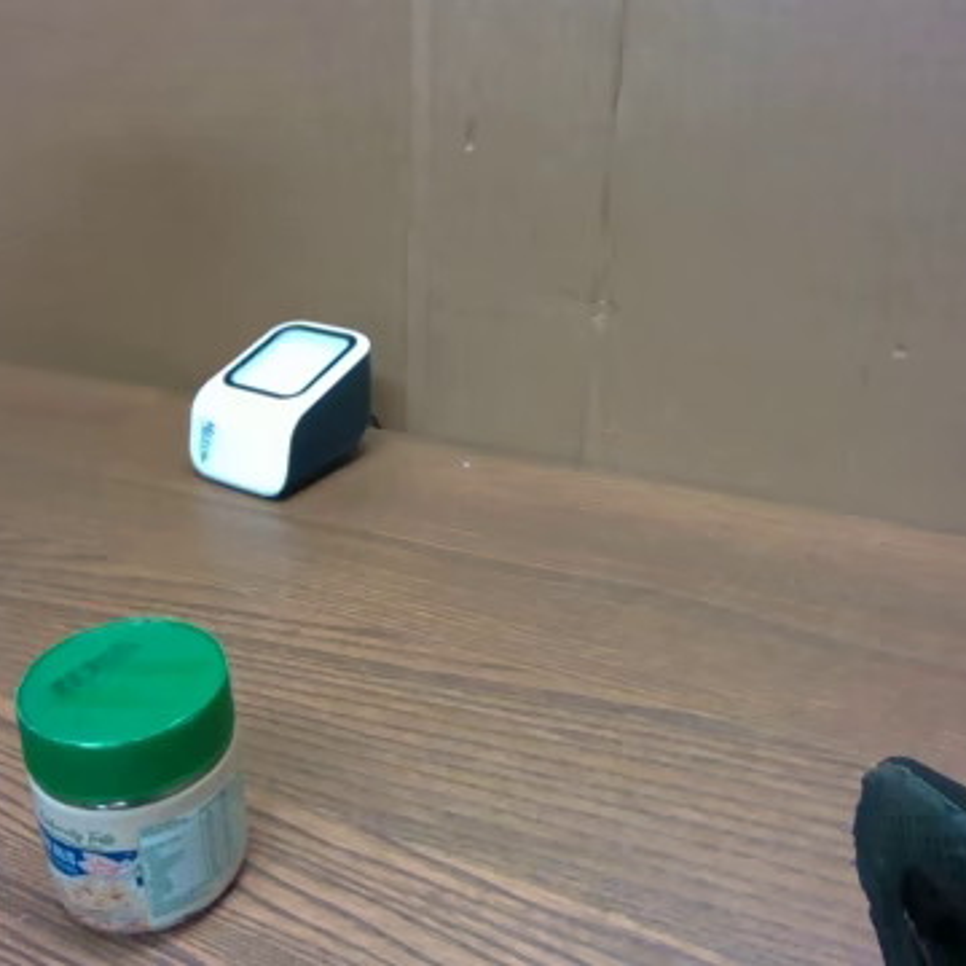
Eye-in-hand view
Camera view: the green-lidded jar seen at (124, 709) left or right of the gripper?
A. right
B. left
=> B
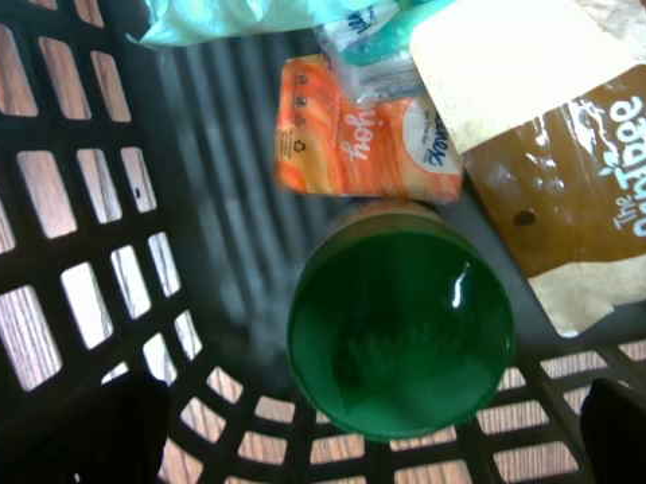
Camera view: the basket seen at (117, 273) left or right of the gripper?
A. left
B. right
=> A
